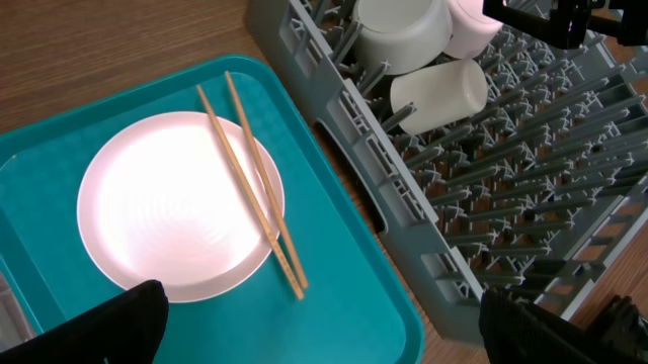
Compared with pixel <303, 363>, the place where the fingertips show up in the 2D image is higher.
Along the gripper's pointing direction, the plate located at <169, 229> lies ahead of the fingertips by 199 millimetres.
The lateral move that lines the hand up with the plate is 153 millimetres to the left.
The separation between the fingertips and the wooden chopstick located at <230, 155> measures 268 millimetres.
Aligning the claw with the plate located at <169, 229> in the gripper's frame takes 153 millimetres to the left and 111 millimetres down.
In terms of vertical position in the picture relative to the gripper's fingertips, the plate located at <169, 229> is further up.
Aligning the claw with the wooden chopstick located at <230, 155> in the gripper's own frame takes 97 millimetres to the left and 51 millimetres down.
